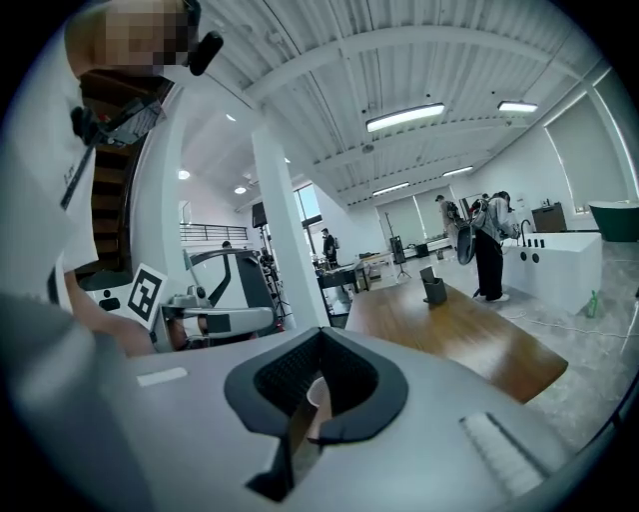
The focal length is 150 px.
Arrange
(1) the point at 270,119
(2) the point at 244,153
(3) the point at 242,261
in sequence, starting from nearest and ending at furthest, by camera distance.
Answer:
(3) the point at 242,261
(1) the point at 270,119
(2) the point at 244,153

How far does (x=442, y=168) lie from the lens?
11.453 ft

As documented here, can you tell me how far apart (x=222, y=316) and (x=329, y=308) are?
184.9 cm

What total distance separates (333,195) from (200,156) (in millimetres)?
4294

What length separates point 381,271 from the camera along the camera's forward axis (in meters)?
4.819

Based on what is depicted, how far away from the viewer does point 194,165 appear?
3.631 m

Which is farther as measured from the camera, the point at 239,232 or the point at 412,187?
the point at 239,232

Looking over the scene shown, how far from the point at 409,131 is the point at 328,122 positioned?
1.550 metres

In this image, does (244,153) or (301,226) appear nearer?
(301,226)

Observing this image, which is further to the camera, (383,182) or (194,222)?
(194,222)

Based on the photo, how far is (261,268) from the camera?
4.461 feet

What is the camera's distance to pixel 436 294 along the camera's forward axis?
0.583 metres

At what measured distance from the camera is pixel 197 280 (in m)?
0.625

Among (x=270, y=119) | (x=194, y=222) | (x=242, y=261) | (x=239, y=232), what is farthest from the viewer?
(x=239, y=232)

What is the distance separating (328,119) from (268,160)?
1283 mm

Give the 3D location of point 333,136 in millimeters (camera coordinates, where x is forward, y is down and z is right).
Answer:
(2129, -1926, 203)

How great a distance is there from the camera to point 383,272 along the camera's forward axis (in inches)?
182.56

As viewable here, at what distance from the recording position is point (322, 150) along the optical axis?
2.447m

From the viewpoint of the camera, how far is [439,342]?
35.6cm

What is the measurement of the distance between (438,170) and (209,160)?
7.168m

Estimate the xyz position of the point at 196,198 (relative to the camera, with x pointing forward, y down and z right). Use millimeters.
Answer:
(5205, -2348, -5456)

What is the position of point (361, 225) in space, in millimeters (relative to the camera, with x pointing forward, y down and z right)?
(5385, -997, 1483)

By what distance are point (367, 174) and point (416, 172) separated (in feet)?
5.131
